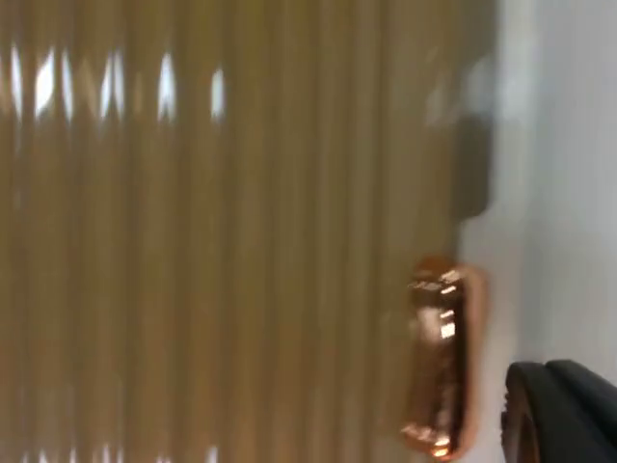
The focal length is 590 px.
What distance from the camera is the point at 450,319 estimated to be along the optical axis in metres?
0.131

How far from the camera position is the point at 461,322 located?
0.429 feet

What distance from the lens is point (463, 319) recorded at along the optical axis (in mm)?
131

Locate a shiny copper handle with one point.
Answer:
(440, 357)

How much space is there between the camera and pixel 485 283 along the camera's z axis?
0.438 ft

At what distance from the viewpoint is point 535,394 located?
103mm

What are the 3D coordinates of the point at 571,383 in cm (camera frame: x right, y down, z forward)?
(4.6, 2.5, 10.6)

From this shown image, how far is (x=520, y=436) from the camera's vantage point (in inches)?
4.35

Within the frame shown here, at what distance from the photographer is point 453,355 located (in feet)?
0.431

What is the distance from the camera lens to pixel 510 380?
11.7cm

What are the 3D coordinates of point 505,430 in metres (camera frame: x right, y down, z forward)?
(0.039, 0.038, 0.121)
